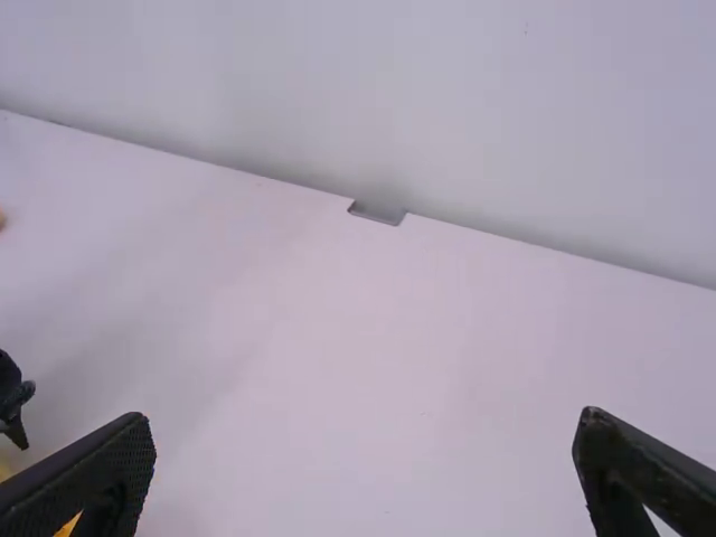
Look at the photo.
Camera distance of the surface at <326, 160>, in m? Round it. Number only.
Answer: 0.54
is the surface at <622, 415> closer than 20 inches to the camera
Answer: yes
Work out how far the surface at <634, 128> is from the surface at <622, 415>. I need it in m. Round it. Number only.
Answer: 0.25
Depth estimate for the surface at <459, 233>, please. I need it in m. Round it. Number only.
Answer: 0.49
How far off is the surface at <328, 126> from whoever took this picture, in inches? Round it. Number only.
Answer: 20
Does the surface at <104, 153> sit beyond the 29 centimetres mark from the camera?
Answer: yes
